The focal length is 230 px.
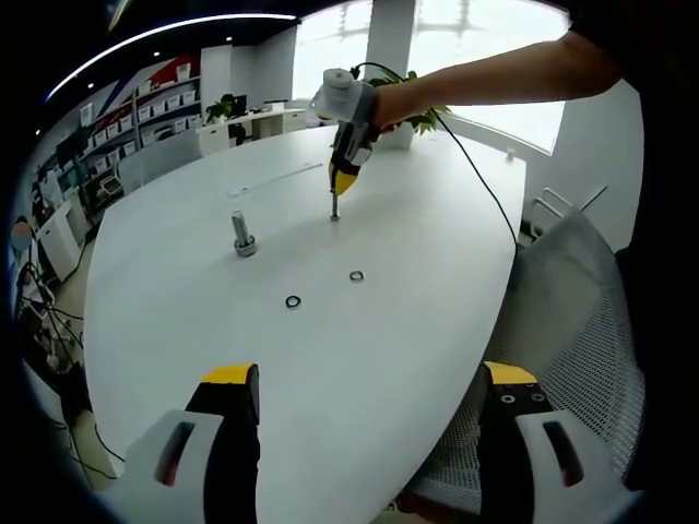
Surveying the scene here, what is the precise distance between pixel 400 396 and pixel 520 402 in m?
0.146

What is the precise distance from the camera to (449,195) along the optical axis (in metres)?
0.546

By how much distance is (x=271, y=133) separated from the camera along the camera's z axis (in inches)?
106.96

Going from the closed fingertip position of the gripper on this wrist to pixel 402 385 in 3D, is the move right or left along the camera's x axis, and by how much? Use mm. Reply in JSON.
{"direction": "right", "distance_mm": 34}

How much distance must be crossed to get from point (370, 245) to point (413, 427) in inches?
10.40

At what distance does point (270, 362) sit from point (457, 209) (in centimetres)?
48.0

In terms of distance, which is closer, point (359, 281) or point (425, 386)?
point (425, 386)

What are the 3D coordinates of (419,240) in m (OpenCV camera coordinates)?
(0.095, -0.044, 0.380)

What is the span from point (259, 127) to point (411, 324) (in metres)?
3.428

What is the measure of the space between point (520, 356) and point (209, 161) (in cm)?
113.1

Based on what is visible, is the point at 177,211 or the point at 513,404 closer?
the point at 513,404

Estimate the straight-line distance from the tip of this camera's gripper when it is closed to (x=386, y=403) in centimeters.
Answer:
9.8

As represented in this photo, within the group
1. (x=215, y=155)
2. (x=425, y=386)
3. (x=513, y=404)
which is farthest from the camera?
(x=215, y=155)

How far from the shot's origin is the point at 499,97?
21.6 cm

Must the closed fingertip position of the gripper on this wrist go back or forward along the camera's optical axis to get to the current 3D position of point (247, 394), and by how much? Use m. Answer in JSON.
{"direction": "back", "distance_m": 0.039}

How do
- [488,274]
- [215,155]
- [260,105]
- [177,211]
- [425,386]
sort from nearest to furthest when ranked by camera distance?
1. [425,386]
2. [488,274]
3. [177,211]
4. [215,155]
5. [260,105]

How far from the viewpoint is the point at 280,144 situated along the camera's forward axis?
85.9 centimetres

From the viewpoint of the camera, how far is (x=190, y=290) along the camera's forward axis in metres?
0.256

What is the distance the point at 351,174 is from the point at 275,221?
0.166m

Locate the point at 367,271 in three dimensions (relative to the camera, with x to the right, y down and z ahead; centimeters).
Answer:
(0.5, 0.6, 31.5)

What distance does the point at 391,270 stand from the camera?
320 mm

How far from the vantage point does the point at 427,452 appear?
14.9 centimetres

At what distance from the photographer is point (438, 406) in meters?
0.183

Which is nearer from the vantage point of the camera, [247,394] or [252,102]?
[247,394]

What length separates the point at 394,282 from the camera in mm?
303

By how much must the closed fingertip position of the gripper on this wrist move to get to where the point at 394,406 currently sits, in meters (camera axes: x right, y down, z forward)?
(0.025, 0.070, 0.068)

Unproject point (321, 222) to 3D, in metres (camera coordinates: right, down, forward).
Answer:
(-0.074, -0.079, 0.399)
